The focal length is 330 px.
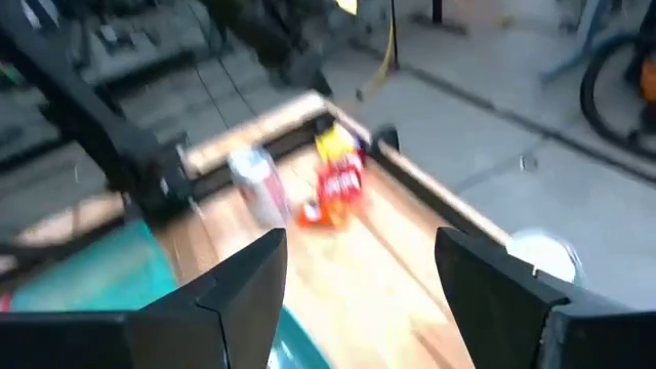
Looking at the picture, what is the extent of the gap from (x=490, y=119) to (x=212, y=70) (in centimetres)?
269.2

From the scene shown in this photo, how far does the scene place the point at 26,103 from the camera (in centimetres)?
78.5

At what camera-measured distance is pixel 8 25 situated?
383mm

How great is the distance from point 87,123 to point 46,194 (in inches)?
98.57

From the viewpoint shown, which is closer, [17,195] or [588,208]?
[588,208]

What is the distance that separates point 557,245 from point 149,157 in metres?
0.55

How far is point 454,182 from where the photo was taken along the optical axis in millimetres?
1681

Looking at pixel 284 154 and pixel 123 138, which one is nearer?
pixel 123 138

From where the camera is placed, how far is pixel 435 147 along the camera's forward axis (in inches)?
74.80

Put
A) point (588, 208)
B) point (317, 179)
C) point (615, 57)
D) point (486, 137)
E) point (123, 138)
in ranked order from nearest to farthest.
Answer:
1. point (123, 138)
2. point (317, 179)
3. point (588, 208)
4. point (486, 137)
5. point (615, 57)

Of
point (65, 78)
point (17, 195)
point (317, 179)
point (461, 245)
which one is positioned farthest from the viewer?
point (17, 195)

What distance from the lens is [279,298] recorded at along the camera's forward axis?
0.09m

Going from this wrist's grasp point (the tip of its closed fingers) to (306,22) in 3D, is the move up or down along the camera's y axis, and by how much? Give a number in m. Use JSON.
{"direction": "up", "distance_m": 0.212}

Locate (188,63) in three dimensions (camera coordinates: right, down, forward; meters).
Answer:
(-0.404, -0.336, 0.912)

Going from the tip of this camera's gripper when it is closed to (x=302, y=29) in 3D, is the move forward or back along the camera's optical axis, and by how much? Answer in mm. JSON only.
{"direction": "forward", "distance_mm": 280}

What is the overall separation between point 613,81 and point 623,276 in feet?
4.54

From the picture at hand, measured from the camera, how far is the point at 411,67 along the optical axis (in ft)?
8.64

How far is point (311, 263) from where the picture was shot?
47.5cm

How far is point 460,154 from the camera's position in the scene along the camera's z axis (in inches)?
71.60

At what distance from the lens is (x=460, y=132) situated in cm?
194.6

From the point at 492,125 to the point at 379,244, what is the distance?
69.15 inches

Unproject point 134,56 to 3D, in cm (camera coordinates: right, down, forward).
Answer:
(-52.4, -33.5, 86.4)

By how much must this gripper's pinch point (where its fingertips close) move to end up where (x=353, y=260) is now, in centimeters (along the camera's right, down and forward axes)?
(1.6, 8.8, 35.7)

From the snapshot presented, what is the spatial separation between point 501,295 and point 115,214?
2.350ft

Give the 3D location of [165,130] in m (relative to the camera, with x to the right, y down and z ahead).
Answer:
(-1.340, -0.428, 2.624)

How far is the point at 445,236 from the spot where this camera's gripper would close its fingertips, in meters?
0.03

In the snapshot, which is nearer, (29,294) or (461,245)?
(461,245)
